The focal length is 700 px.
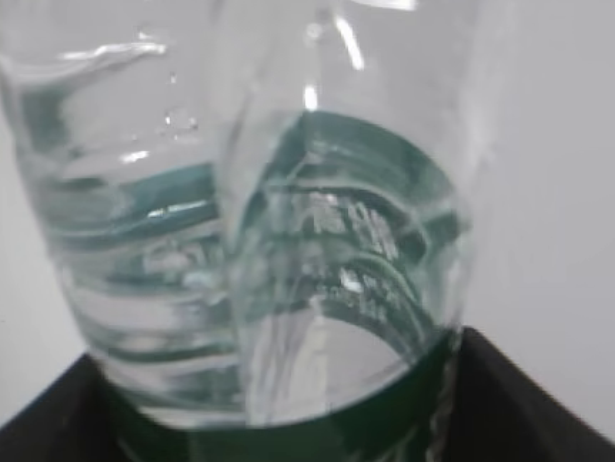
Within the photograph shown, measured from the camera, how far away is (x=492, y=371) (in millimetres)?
99

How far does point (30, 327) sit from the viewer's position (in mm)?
274

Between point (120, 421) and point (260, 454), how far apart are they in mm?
29

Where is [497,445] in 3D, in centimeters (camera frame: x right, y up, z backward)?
(2.3, -2.6, -8.7)

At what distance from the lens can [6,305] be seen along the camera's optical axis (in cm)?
25.7

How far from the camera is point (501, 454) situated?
8.5 cm

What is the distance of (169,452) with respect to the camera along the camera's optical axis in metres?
0.081

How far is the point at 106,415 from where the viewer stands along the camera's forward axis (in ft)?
0.308

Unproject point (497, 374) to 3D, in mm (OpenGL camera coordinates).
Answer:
(26, -20, -98)

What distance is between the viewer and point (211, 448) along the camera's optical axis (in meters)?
0.077

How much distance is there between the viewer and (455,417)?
3.91 inches

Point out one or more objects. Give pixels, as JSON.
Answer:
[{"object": "bottle", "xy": [263, 270]}]

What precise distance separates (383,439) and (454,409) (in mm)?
19

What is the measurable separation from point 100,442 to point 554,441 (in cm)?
5.6
